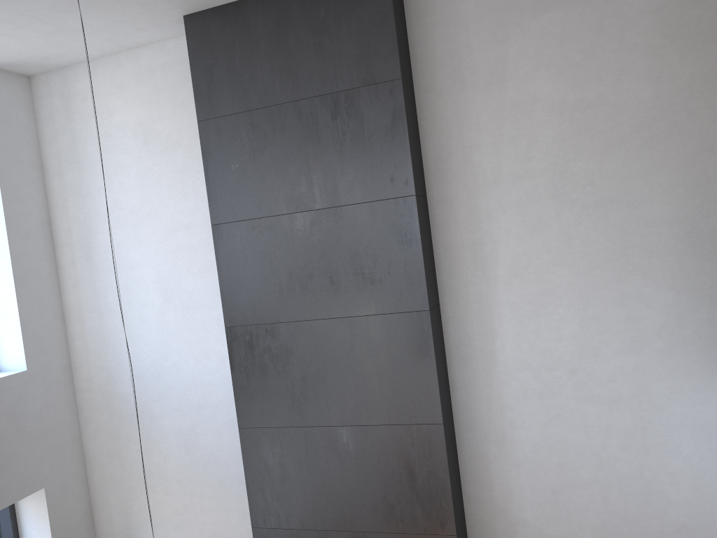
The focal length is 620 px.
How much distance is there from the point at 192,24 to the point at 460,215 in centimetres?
229

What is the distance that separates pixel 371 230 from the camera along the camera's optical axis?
4022 millimetres

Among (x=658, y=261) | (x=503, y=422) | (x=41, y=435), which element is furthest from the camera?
(x=41, y=435)

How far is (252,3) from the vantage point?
4.17 meters

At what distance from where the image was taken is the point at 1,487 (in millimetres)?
4581

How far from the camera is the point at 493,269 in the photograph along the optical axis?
4.11 metres

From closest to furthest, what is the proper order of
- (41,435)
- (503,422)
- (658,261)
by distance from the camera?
(658,261) < (503,422) < (41,435)

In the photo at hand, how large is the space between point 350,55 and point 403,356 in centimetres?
196

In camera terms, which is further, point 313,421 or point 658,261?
point 313,421

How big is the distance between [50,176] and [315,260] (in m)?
2.65

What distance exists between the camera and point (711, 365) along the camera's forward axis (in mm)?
3732

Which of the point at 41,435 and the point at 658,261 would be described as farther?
the point at 41,435

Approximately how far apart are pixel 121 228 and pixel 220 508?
2390mm

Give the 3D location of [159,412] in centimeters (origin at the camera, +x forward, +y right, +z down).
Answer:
(507, -162, 117)

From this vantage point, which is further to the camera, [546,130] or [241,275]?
[241,275]

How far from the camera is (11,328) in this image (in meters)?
4.92

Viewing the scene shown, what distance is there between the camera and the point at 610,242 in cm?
386

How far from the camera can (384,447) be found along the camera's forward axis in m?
4.11

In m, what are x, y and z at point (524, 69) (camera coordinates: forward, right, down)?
(3.95, 1.06, -1.27)

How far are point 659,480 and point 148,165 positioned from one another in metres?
4.26

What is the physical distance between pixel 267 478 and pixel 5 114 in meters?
3.53

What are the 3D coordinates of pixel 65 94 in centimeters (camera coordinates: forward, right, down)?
(512, -242, -144)

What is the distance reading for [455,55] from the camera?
4.08 m
